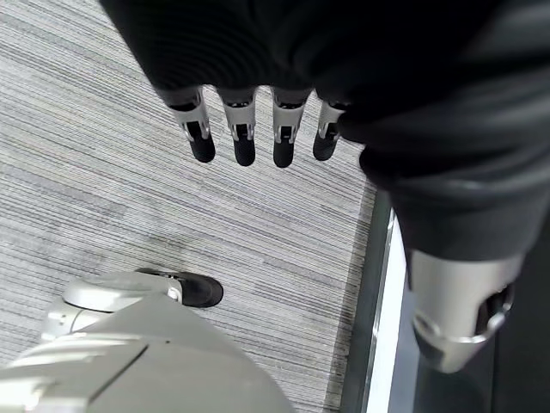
Q: Tell me how far into the scene the spot at pixel <195, 358> sits, measured from the camera.
[A] 0.251 metres
[B] 0.160 metres
[C] 0.101 metres
A: [C]
Q: What's the 3D distance the spot at pixel <195, 358> to the spot at pixel <11, 163>?
[A] 2.405 metres
[B] 1.228 metres
[C] 0.627 metres
A: [C]
Q: What is the distance between the camera and the spot at pixel <11, 163>?
[A] 0.852 metres
[B] 0.491 metres
A: [B]
Q: Figure out whether the spot at pixel <272, 340> or the spot at pixel <498, 189> is nearer the camera.
[A] the spot at pixel <272, 340>
[B] the spot at pixel <498, 189>
A: [B]
Q: How far apart are the spot at pixel <272, 340> and the spot at pixel <356, 270> in real space, point to point?
[A] 0.274 metres
[B] 0.522 metres
A: [A]
Q: I'm trying to tell which is farther from the camera, the spot at pixel <356, 270> or the spot at pixel <470, 143>.
[A] the spot at pixel <470, 143>
[B] the spot at pixel <356, 270>
A: [B]
Q: I want to know how far the spot at pixel <470, 143> is from the spot at pixel <380, 138>. (in m)
A: 0.021 metres
Q: What is the depth value of the spot at pixel <380, 138>?
[A] 0.074 metres
[B] 0.154 metres
A: [A]
